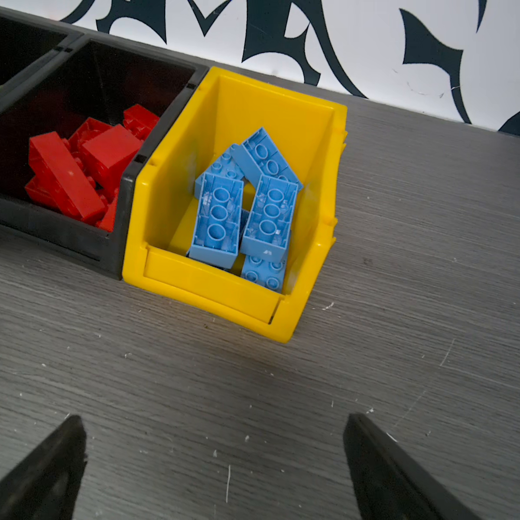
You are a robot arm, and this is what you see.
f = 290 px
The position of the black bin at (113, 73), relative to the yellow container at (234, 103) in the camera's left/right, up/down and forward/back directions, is 11.4 cm left, 3.7 cm up and 1.9 cm forward.
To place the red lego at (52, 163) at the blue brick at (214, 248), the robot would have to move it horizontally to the right in the image.
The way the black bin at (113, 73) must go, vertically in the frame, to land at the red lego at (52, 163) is down.
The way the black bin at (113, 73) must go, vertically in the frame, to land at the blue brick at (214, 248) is down.
